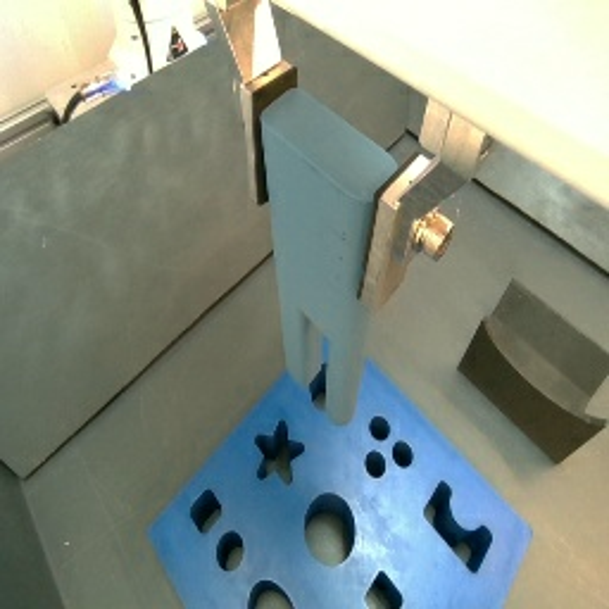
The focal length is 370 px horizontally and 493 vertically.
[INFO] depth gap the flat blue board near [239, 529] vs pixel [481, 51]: 23.7 centimetres
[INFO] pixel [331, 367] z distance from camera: 20.0 centimetres
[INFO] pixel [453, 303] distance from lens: 46.5 centimetres
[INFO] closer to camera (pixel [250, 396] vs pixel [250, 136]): Pixel [250, 136]
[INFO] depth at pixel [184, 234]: 43.7 centimetres
